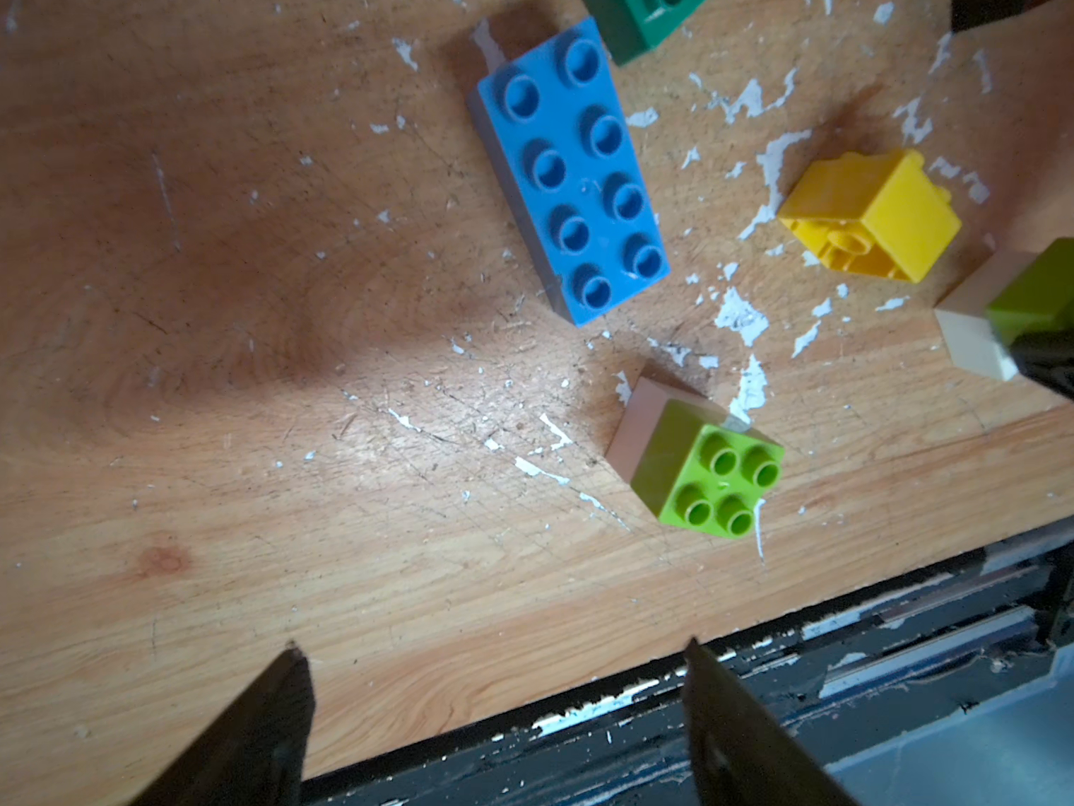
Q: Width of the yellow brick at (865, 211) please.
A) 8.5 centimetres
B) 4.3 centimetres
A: B
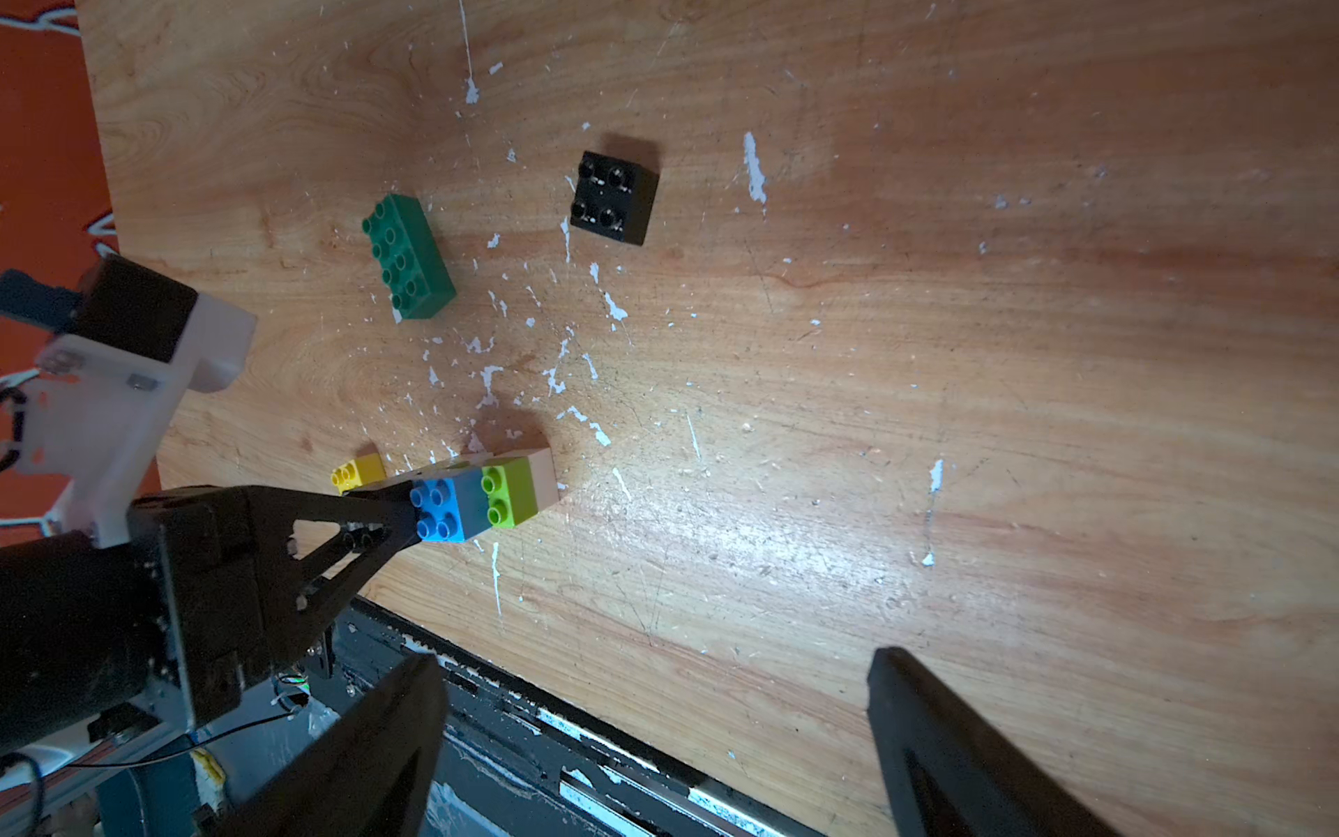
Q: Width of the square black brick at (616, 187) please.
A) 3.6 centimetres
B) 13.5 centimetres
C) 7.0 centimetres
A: A
